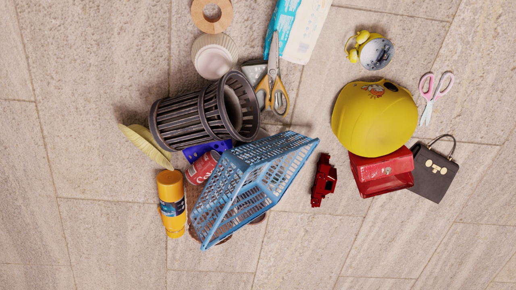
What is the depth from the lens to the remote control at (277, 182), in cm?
113.7
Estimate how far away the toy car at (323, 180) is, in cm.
111.9
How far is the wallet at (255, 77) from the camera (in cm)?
93.5
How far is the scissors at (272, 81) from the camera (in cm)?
88.0
